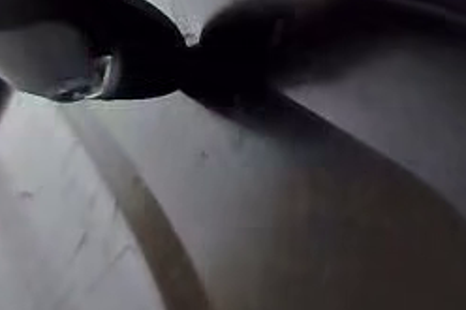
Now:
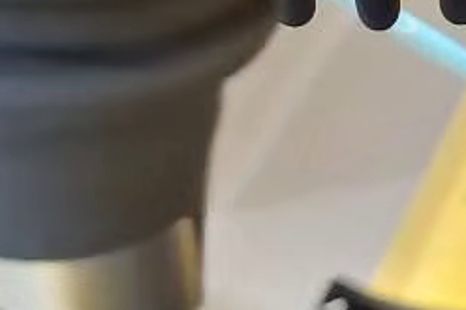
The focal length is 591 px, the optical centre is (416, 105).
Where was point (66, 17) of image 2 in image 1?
moved
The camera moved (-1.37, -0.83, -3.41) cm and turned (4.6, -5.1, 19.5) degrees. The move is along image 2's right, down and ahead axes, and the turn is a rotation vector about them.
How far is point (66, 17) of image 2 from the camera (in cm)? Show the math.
Match in image 1: it moved, so can't triangulate
Estimated depth: about 5.3 cm
